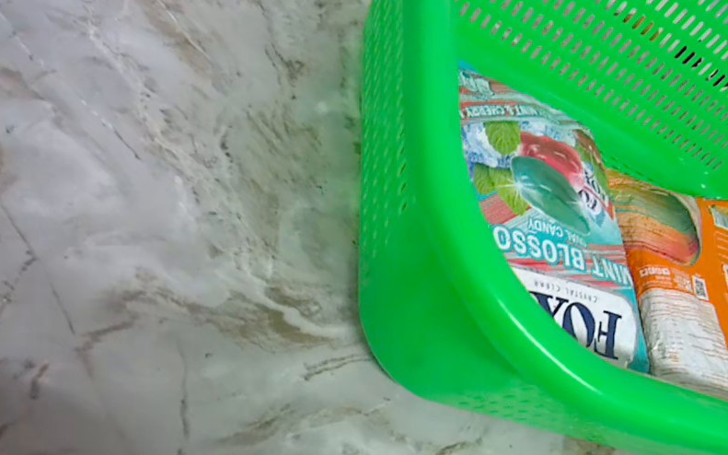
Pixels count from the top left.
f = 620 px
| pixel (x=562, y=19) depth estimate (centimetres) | 35 |
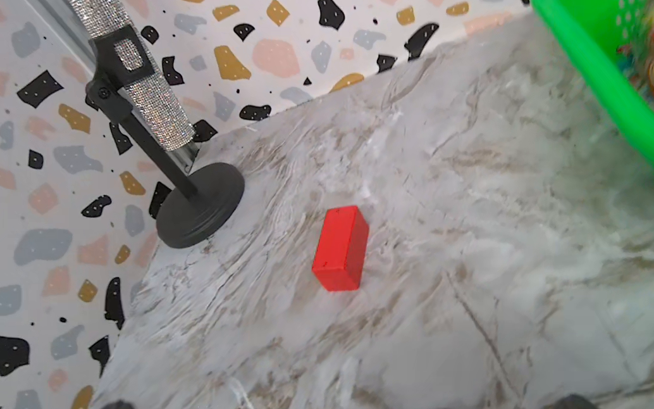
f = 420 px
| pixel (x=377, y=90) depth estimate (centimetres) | 49 |
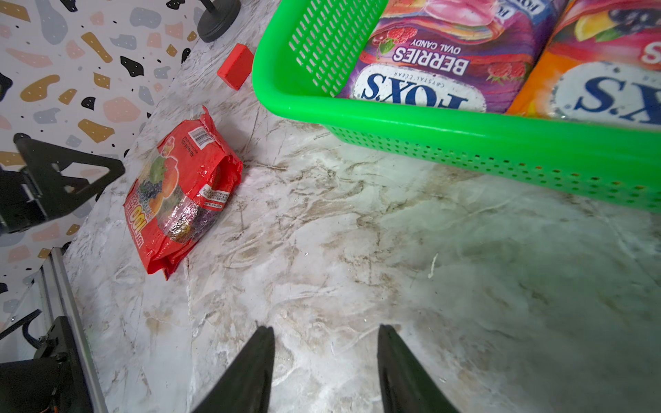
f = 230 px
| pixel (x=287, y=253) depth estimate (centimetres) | 23 |
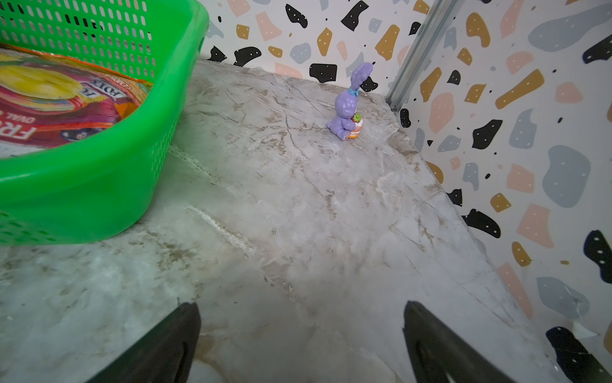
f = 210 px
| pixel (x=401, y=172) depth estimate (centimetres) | 29 |
